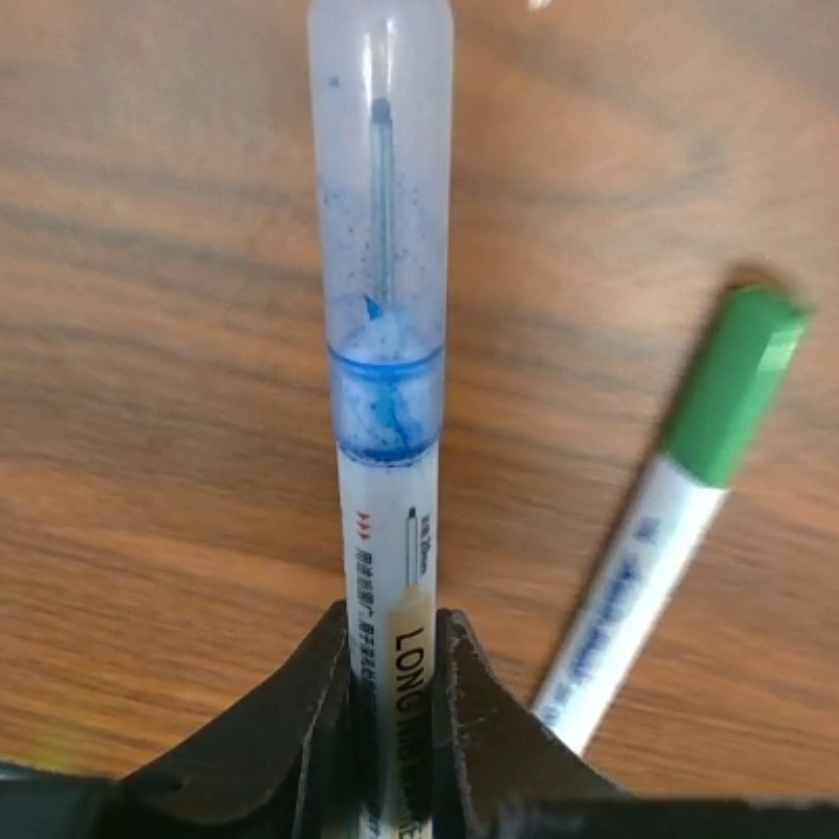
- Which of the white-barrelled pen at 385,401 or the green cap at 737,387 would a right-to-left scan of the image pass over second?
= the white-barrelled pen
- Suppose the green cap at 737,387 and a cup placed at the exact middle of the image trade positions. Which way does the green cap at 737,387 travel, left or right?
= left
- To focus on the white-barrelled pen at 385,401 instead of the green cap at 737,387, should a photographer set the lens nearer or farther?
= nearer
